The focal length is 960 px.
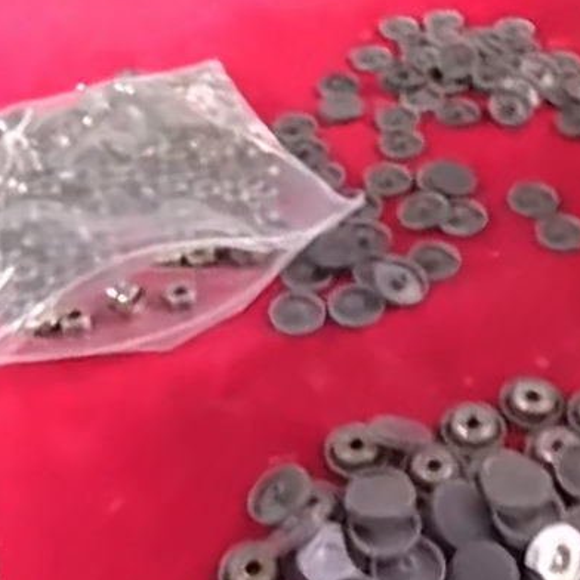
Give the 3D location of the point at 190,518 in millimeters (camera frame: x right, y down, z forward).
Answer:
(-50, 114, 486)

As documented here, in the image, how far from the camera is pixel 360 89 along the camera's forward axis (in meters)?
0.789

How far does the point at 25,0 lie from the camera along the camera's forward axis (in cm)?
91.3

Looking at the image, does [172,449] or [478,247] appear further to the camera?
[478,247]

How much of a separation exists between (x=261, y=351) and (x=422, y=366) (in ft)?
0.313

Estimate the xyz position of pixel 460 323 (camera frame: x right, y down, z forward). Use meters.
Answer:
(0.105, 0.020, 0.591)

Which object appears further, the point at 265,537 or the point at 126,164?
the point at 126,164

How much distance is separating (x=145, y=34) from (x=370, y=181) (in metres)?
0.337

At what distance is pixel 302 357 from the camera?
22.50 inches

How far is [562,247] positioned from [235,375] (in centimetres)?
24.0

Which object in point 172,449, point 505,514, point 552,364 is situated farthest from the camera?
point 552,364

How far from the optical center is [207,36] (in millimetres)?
917

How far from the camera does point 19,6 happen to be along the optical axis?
900 mm

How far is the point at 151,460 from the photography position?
20.01 inches

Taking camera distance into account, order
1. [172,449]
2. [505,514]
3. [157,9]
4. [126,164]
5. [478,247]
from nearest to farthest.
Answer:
[505,514]
[172,449]
[478,247]
[126,164]
[157,9]

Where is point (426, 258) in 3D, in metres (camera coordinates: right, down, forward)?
(0.090, -0.021, 0.633)

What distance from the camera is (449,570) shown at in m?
0.450

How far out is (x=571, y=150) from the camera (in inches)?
28.28

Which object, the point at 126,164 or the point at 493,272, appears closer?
the point at 493,272

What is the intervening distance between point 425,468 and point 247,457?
0.094 meters

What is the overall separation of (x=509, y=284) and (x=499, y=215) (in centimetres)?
6.4

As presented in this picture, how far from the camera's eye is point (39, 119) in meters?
0.699

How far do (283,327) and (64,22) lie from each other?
0.461m
